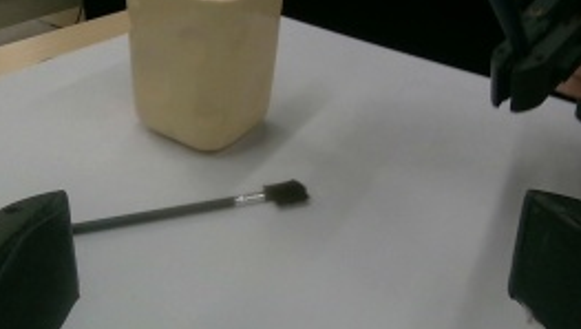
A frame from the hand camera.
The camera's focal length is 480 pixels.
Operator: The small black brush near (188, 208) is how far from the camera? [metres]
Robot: About 0.279 m.
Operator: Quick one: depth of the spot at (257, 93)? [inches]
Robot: About 13.3 in.
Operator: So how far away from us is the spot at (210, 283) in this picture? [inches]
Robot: About 9.4 in.
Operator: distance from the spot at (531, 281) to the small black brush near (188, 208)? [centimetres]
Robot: About 21.8 cm.
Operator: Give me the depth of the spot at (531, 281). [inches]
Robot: About 3.4 in.
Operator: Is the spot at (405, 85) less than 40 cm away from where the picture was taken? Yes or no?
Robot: No.
